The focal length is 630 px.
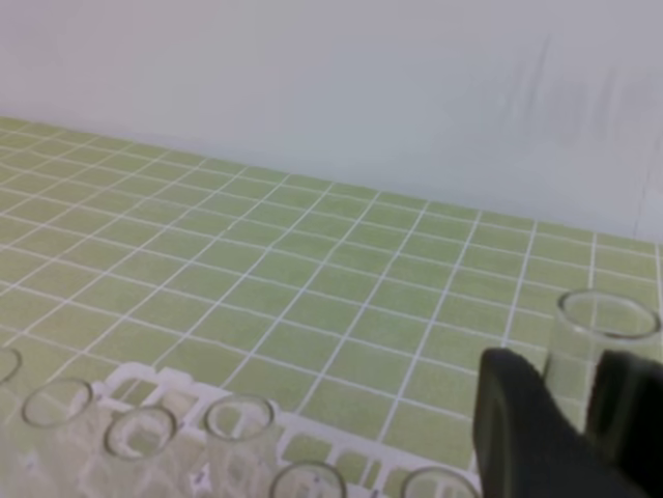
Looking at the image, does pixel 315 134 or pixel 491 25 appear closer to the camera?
pixel 491 25

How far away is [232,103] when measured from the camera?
0.608 metres

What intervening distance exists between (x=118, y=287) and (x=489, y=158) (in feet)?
1.031

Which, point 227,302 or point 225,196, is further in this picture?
point 225,196

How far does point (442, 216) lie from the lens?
0.550 meters

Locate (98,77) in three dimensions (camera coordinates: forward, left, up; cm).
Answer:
(66.0, 23.0, 19.6)

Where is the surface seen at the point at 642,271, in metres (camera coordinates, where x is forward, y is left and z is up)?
(0.484, -0.246, -0.004)

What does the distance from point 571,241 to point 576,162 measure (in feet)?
0.212

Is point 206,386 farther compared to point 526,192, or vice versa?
point 526,192

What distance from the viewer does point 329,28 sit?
532 millimetres

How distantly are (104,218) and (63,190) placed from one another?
0.073 meters

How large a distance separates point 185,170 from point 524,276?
0.332m

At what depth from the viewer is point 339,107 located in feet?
1.850

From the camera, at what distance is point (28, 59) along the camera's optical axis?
0.688 meters

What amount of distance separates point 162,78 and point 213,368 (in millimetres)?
373

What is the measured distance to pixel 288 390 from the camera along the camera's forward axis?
349 millimetres

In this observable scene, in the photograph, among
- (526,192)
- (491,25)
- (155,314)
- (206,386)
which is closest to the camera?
(206,386)

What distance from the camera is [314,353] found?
37.9 cm

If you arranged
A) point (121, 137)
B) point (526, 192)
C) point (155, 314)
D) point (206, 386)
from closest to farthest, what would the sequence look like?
point (206, 386), point (155, 314), point (526, 192), point (121, 137)

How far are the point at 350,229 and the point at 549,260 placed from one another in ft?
0.518

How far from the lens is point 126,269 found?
45.3 centimetres

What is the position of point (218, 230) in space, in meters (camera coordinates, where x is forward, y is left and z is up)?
(0.510, 0.083, 0.029)

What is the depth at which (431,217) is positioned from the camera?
0.547 m
